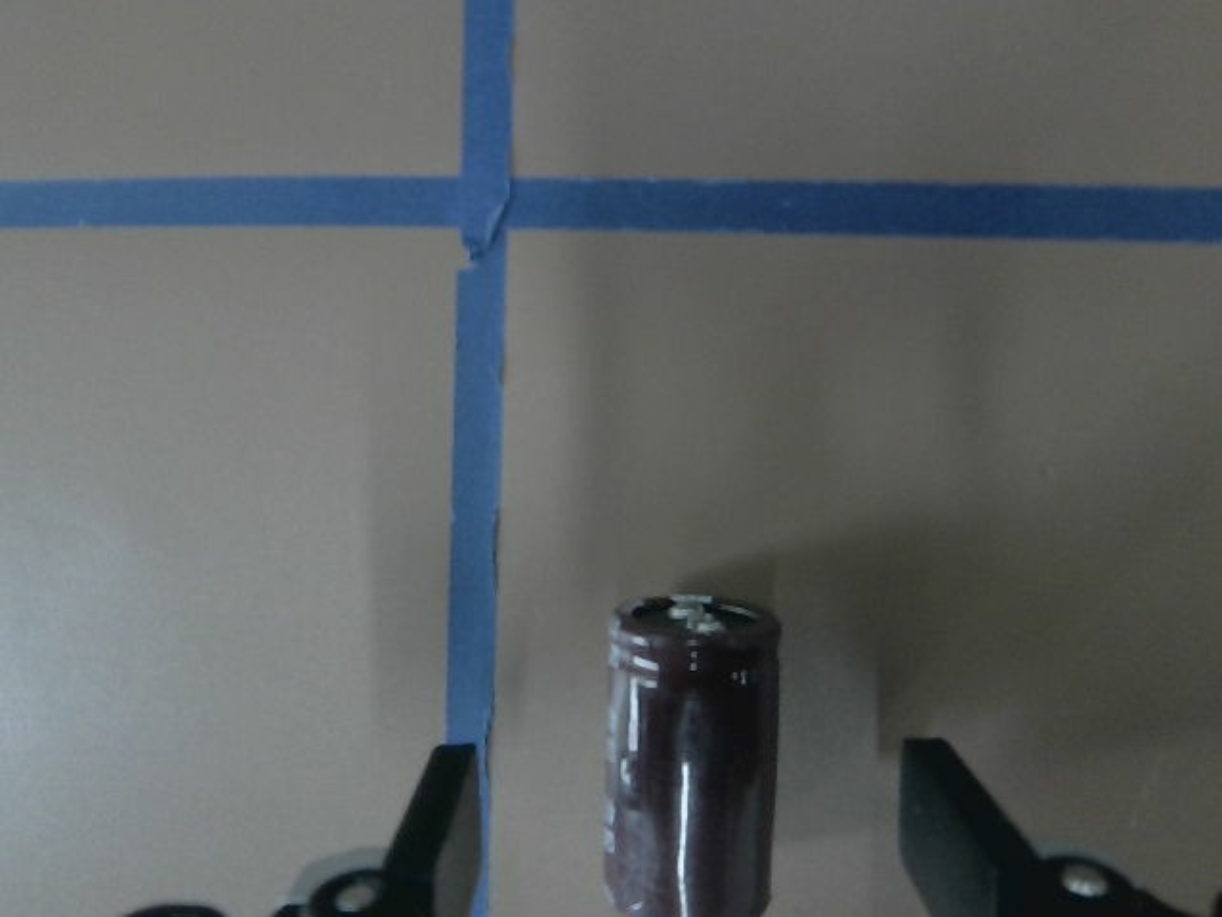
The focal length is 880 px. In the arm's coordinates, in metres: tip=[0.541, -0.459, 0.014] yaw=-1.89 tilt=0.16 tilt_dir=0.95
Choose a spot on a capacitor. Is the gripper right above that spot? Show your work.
Capacitor: at (694, 658)
Spot straight below the gripper: (684, 778)
Gap right in the image ≈ 0.003 m
Gap up in the image ≈ 0.026 m
Image right, in the arm's axes = (cos(yaw), sin(yaw)) = (cos(-1.89), sin(-1.89)) = (-0.314, -0.949)
Image up, in the arm's axes = (-sin(yaw), cos(yaw)) = (0.949, -0.314)
Move = gap right · image right + gap up · image up = 0.003 · (-0.314, -0.949) + 0.026 · (0.949, -0.314) = (0.024, -0.011) m
Goal = tip + move = (0.541, -0.459) + (0.024, -0.011) = (0.565, -0.470) m
Distance to move = √(0.024² + (-0.011)²) = 0.026 m
Lined up (within 0.02 m)? 0.026 ≥ 0.02, so no
